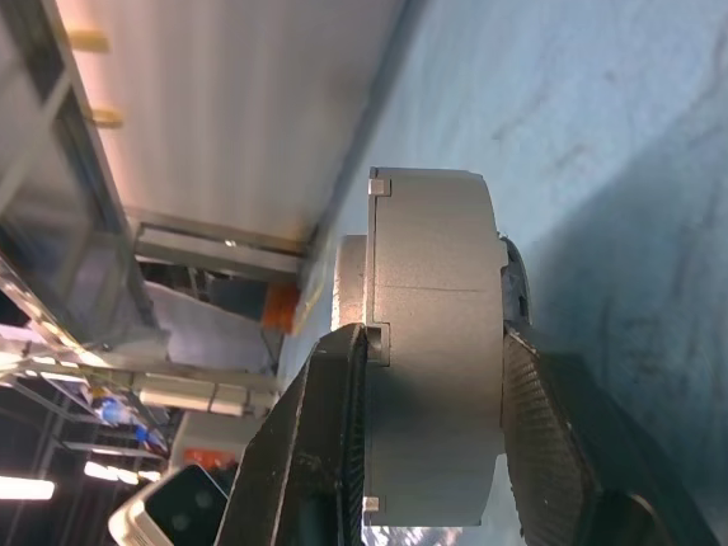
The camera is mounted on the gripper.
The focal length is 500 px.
The distance from the camera to pixel (596, 156) is 166 mm.
Along the camera's viewing axis, pixel (320, 437) is 67 mm out.
The vector from pixel (320, 437) to pixel (615, 168) has a length of 134 mm.
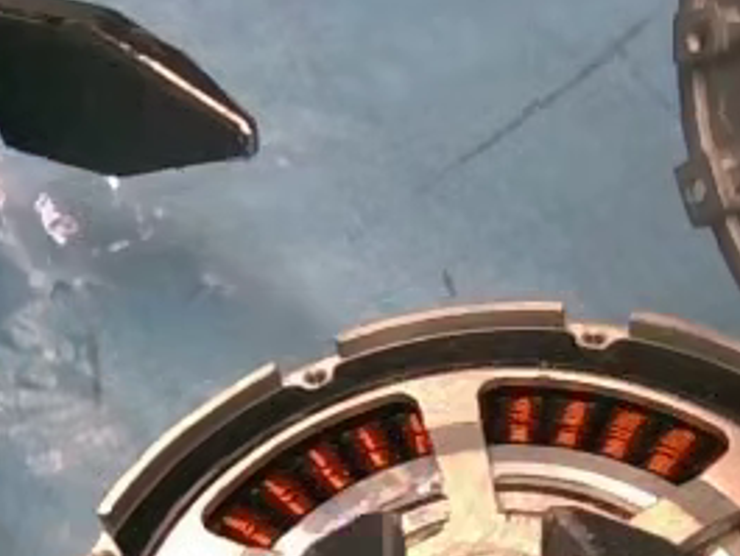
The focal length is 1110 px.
The distance from the camera to pixel (121, 339) is 199 mm.
Along the camera's viewing axis, pixel (370, 104) is 243 mm out.
The vector from pixel (121, 339) to pixel (283, 414) has a length of 89 mm.
